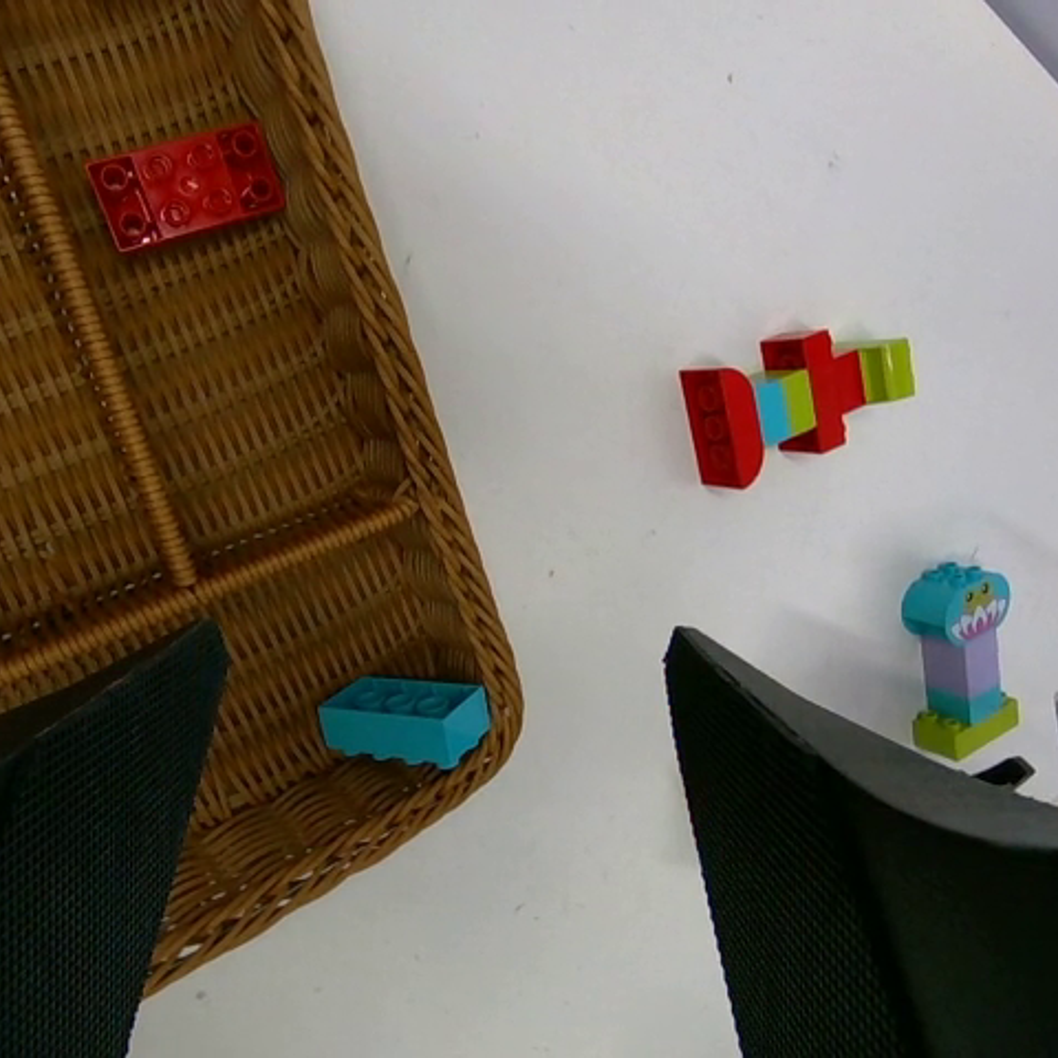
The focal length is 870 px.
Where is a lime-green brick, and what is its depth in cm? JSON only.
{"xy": [887, 362], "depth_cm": 45.4}
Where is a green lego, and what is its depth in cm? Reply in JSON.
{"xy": [942, 737], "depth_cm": 55.4}
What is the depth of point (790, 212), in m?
0.47
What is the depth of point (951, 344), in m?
0.54
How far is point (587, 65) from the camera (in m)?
0.40
